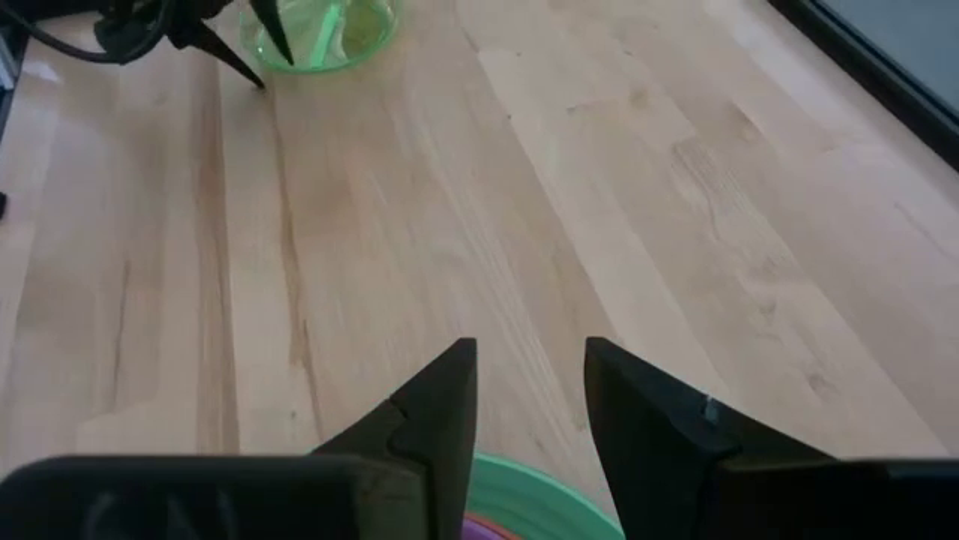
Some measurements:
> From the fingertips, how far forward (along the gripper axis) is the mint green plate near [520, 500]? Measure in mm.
The fingertips would draw level with the mint green plate near [520, 500] after a forward move of 79 mm.
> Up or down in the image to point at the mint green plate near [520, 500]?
Seen from the hand camera, aiming at the mint green plate near [520, 500] calls for a shift down.
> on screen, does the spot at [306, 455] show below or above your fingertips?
The spot at [306, 455] appears below the fingertips in the picture.
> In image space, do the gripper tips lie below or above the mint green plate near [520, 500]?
The gripper tips appear above the mint green plate near [520, 500] in the photo.
